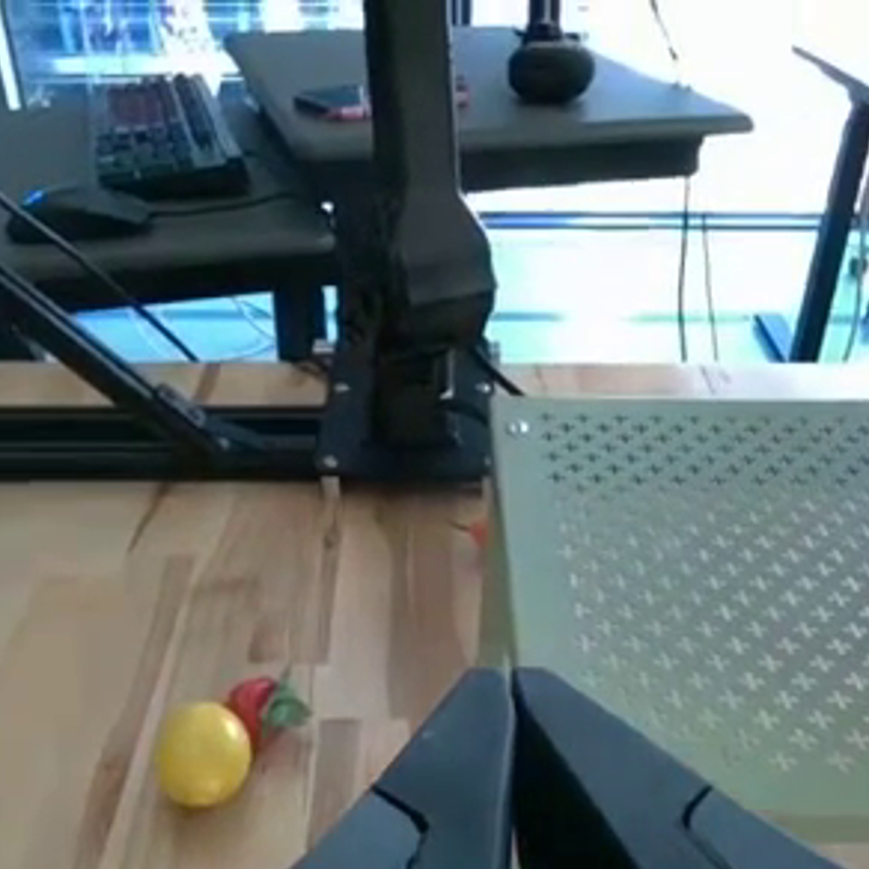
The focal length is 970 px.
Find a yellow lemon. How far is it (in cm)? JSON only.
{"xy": [203, 757], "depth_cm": 41.9}
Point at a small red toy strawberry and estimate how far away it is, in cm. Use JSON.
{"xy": [263, 697], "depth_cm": 45.8}
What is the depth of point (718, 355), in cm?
272.9
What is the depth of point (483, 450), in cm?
65.2
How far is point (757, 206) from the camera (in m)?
3.433
